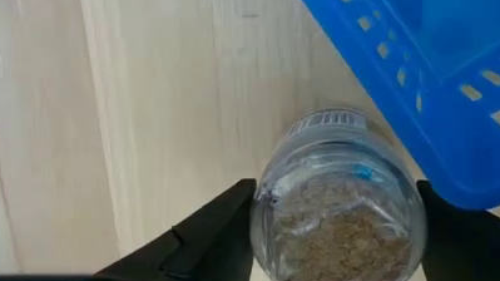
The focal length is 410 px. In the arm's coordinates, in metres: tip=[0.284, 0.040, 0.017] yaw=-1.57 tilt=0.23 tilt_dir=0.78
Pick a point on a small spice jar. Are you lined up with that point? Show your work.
Small spice jar: at (337, 212)
Going straight down, the gripper lands at: (333, 198)
Gap right in the picture: about 0.003 m
Gap up in the picture: about 0.008 m, after correcting for the viewing angle (in raw pixels, the point is below the landing spot)
Picture right, in the arm's axes = (cos(yaw), sin(yaw)) = (cos(-1.57), sin(-1.57)) = (0.001, -1.000)
Picture up, in the arm's axes = (-sin(yaw), cos(yaw)) = (1.000, 0.001)
Move = gap right * picture right + gap up * picture up = 0.003 * (0.001, -1.000) + 0.008 * (1.000, 0.001) = (0.008, -0.003) m
Target = tip + move = (0.284, 0.040) + (0.008, -0.003) = (0.292, 0.037) m
Length of the move = sqrt(0.008^2 + (-0.003)^2) = 0.009 m
Lined up (within 0.02 m)? 0.009 < 0.02, so yes
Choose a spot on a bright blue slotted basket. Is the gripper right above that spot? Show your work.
Bright blue slotted basket: at (499, 4)
Going straight down, the gripper lands at: (333, 198)
Gap right in the picture: about 0.046 m
Gap up in the picture: about 0.052 m
Picture right, in the arm's axes = (cos(yaw), sin(yaw)) = (cos(-1.57), sin(-1.57)) = (0.001, -1.000)
Picture up, in the arm's axes = (-sin(yaw), cos(yaw)) = (1.000, 0.001)
Move = gap right * picture right + gap up * picture up = 0.046 * (0.001, -1.000) + 0.052 * (1.000, 0.001) = (0.052, -0.046) m
Target = tip + move = (0.284, 0.040) + (0.052, -0.046) = (0.336, -0.006) m
Length of the move = sqrt(0.052^2 + (-0.046)^2) = 0.069 m
Lined up (within 0.02 m)? 0.069 >= 0.02, so no
